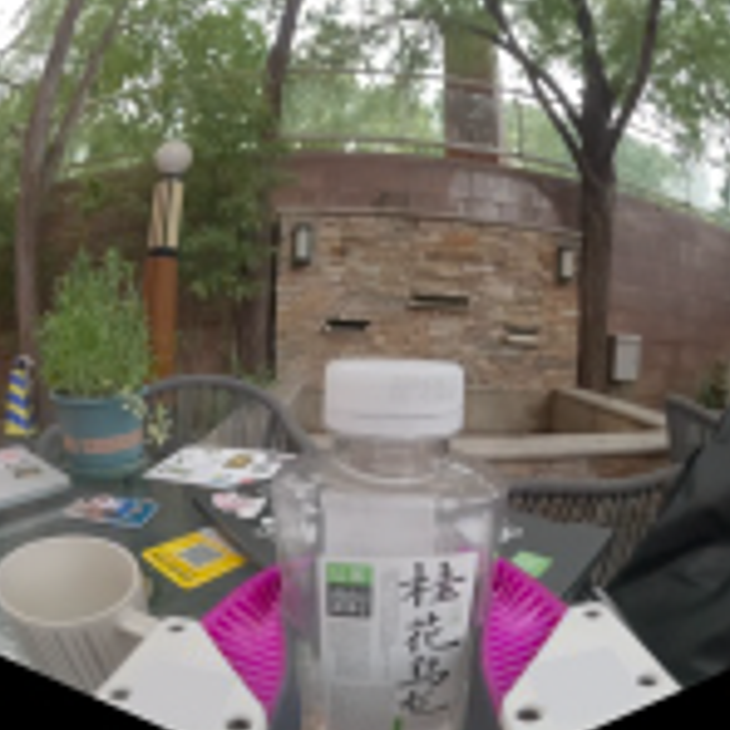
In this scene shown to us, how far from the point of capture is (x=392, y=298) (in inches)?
131.40

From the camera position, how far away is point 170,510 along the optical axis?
0.485 meters

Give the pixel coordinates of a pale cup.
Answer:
(66,594)

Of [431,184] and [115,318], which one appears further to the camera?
[431,184]

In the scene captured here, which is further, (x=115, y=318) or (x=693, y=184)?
(x=693, y=184)

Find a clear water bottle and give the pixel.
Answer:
[401, 569]

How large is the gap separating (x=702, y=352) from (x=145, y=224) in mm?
5152

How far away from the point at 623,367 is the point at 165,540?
3781 millimetres

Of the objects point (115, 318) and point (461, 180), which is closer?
point (115, 318)

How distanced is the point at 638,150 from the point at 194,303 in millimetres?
4291

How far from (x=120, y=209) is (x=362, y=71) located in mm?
2338

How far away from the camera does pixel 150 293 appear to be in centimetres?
241.0

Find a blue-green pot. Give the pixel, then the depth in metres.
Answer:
[101, 431], 0.547 metres

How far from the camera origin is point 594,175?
3.135 metres

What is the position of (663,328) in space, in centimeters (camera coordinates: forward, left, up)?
(331.6, -277.8, 38.6)

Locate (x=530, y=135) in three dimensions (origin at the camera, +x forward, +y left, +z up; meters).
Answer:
(3.263, -1.450, 2.083)

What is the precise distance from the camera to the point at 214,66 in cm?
259.7

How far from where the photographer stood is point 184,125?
104.92 inches

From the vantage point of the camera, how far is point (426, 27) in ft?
10.074

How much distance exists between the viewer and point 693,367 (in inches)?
131.85

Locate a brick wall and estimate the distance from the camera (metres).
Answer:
(421, 293), 3.336 metres
